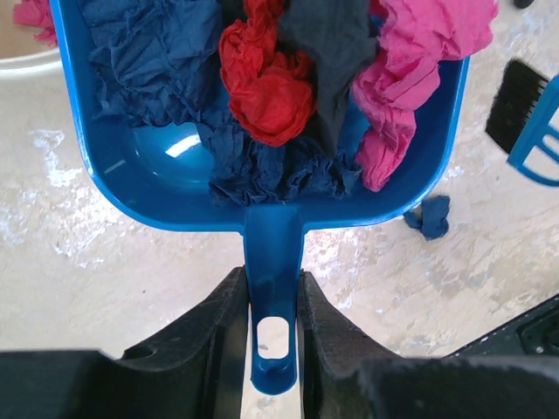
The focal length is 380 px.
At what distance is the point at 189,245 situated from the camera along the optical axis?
0.415 metres

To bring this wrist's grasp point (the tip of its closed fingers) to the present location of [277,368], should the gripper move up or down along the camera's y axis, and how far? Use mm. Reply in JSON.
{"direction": "down", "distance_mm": 34}

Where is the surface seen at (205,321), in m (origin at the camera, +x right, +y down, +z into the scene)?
(-0.018, 0.027, 0.089)

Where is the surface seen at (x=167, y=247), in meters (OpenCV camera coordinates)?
(-0.122, 0.041, 0.412)

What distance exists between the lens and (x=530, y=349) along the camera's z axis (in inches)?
19.29

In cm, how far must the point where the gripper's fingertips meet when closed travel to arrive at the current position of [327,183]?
4.6

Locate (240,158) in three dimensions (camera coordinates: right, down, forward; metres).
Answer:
(-0.012, -0.016, 0.120)

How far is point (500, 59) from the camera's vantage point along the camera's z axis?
0.418 meters

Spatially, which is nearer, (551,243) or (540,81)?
(540,81)

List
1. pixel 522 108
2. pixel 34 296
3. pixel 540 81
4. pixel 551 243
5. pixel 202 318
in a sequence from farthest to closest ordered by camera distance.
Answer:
pixel 551 243, pixel 34 296, pixel 522 108, pixel 540 81, pixel 202 318

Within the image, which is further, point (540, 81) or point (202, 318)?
point (540, 81)

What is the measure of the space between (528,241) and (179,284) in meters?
0.439

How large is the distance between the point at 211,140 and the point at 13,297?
0.398 meters

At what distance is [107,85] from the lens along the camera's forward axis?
4.56 inches

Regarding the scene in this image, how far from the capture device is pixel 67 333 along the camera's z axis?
1.369 feet

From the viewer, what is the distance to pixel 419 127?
12.8cm

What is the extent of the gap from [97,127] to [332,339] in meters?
0.093

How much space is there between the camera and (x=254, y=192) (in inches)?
5.00

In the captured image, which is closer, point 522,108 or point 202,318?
point 202,318

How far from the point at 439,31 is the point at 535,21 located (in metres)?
0.448

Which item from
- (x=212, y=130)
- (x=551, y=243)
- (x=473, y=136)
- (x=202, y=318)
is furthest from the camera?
(x=551, y=243)

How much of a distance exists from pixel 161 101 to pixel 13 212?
359 millimetres

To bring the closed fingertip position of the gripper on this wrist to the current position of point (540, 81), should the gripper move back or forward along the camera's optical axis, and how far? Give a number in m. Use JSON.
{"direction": "forward", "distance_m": 0.079}

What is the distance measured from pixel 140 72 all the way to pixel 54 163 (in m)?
0.331

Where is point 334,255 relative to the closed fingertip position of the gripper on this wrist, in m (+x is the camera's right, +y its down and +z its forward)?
(0.067, 0.028, 0.291)

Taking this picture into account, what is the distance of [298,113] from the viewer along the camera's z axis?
98 millimetres

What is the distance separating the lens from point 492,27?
409mm
